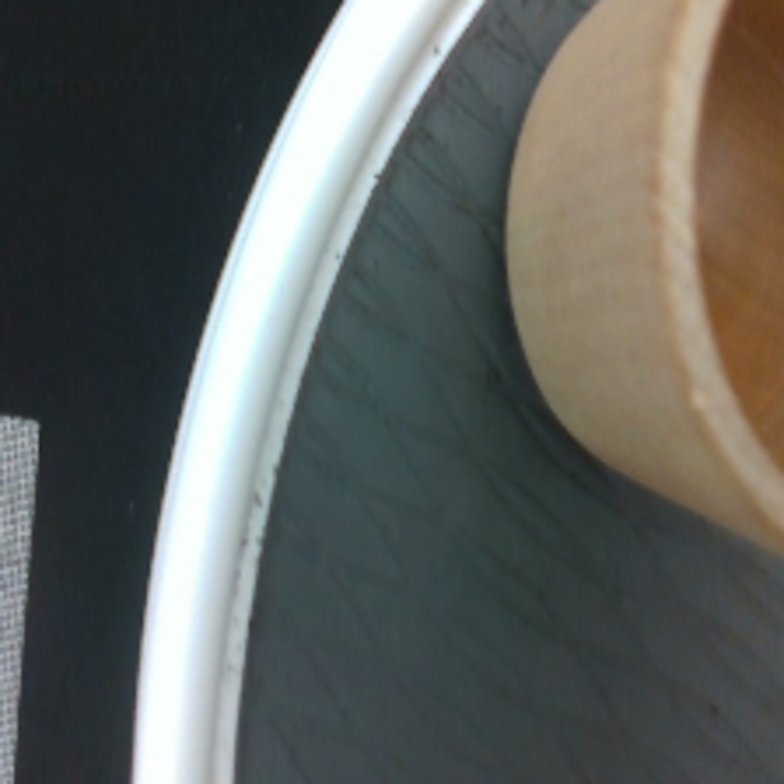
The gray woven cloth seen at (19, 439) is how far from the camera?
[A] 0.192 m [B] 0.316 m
B
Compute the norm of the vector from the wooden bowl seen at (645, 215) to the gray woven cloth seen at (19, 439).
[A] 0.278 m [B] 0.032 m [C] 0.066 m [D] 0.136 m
A
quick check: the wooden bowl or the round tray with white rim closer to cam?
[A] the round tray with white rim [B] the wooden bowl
B
